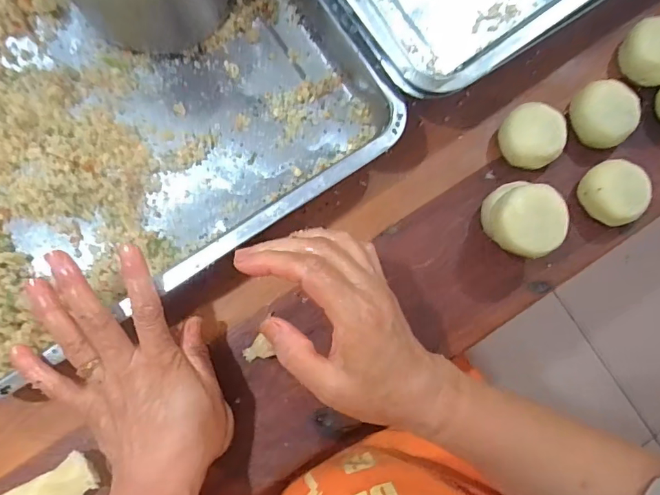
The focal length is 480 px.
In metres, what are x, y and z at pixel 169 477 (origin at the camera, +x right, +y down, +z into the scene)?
(-0.102, 0.148, 0.303)

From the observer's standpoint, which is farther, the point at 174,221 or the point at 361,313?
the point at 174,221

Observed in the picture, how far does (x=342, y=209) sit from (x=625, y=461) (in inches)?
11.11

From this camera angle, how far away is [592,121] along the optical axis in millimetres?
400

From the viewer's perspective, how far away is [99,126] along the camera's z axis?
1.368 feet

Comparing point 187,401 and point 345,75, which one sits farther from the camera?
point 345,75

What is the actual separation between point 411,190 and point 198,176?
0.178 m

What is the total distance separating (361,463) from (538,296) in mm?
205

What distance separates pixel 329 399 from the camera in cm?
27.4

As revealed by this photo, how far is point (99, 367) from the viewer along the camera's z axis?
33.6cm

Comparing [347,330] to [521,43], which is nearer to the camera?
[347,330]

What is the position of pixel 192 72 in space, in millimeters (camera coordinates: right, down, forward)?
(-113, -145, 429)

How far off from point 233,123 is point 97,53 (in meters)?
0.125

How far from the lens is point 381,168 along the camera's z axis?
41.6 cm

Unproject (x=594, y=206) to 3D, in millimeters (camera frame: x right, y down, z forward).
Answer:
(222, -33, 393)

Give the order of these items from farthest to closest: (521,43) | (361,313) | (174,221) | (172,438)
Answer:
(174,221)
(521,43)
(172,438)
(361,313)

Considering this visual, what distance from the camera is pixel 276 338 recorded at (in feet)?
0.930

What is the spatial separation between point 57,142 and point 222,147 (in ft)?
0.429

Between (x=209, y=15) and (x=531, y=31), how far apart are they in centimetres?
25.6

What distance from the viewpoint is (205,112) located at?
422mm

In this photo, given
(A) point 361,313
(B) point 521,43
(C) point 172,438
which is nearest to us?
(A) point 361,313

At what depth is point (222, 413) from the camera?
338mm

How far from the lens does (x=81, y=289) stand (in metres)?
0.331
